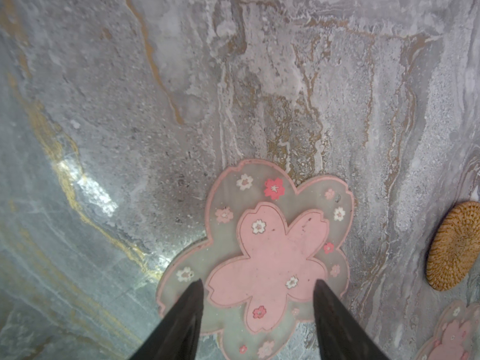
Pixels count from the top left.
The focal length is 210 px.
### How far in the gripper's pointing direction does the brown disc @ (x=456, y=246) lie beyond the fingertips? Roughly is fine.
12 centimetres

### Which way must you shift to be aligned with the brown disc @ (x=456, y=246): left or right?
right

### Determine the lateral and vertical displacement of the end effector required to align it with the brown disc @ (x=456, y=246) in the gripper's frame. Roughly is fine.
right 23 centimetres, down 9 centimetres

